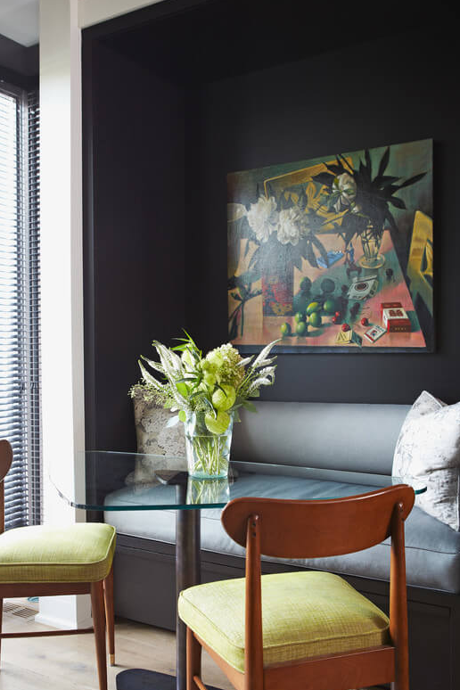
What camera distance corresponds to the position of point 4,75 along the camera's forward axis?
3432 mm

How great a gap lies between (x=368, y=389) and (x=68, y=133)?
5.97 feet

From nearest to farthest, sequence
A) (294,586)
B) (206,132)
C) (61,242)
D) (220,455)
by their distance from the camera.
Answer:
(294,586) < (220,455) < (61,242) < (206,132)

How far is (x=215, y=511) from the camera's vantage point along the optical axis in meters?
2.67

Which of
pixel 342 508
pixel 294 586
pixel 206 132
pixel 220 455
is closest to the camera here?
pixel 342 508

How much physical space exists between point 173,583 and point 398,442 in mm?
1104

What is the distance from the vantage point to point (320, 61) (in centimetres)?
331

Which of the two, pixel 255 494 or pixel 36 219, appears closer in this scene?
pixel 255 494

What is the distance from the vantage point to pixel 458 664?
83.9 inches

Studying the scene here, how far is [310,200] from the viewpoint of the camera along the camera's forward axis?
3298 mm

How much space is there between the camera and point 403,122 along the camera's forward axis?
309cm

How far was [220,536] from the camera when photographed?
2631mm

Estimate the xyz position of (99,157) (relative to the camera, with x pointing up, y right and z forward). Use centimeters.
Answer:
(87, -60, 311)

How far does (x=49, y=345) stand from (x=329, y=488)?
1.58 metres

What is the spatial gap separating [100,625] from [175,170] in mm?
2423

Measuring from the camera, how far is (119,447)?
10.5 ft

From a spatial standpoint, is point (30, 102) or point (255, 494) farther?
point (30, 102)

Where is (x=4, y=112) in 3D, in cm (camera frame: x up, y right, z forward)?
(120, -117, 346)

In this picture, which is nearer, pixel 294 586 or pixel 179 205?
pixel 294 586

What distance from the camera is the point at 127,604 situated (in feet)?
9.53

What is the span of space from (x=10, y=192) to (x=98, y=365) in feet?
3.61

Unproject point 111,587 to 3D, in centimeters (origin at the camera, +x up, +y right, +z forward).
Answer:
(-90, -44, 242)

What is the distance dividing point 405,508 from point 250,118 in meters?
2.57
